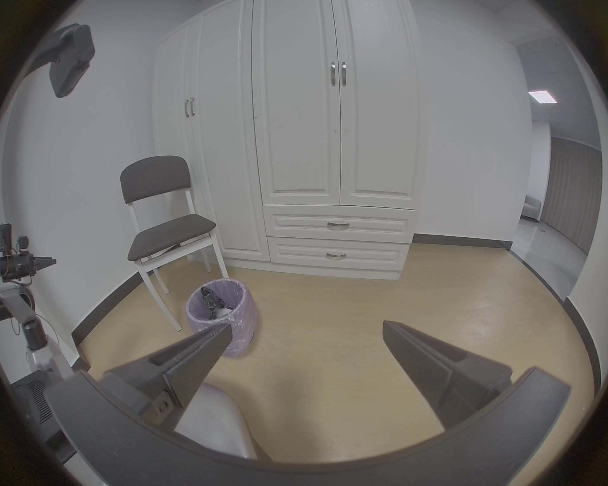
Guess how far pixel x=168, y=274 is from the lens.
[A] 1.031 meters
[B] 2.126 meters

[A] 1.031 meters

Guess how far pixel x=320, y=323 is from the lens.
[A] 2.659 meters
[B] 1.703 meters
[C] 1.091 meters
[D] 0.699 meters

[D] 0.699 meters

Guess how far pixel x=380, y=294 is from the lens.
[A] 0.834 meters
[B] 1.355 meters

[A] 0.834 meters

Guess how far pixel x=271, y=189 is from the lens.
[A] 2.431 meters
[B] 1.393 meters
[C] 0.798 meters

[C] 0.798 meters

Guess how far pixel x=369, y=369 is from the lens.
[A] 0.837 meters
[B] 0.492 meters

[B] 0.492 meters

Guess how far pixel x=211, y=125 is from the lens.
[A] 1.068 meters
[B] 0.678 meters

[B] 0.678 meters

